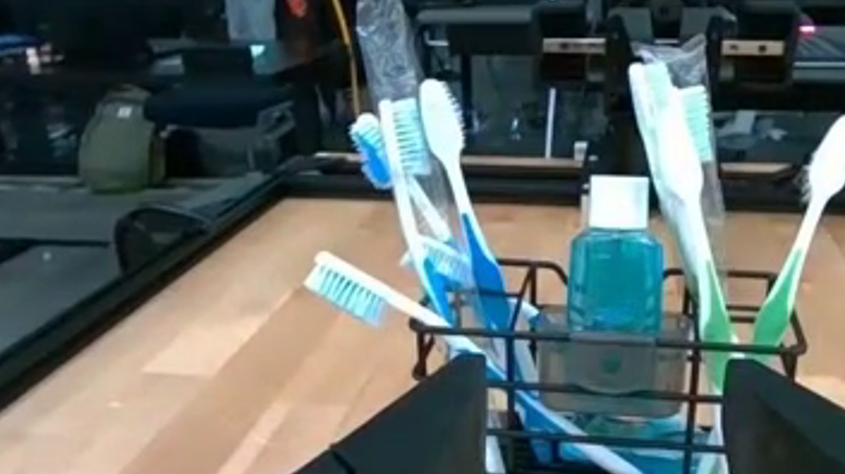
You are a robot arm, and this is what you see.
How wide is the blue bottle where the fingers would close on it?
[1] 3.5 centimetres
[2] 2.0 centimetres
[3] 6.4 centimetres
[1] 3.5 centimetres
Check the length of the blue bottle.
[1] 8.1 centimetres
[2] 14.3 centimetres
[1] 8.1 centimetres
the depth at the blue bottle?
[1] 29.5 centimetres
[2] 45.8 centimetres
[1] 29.5 centimetres
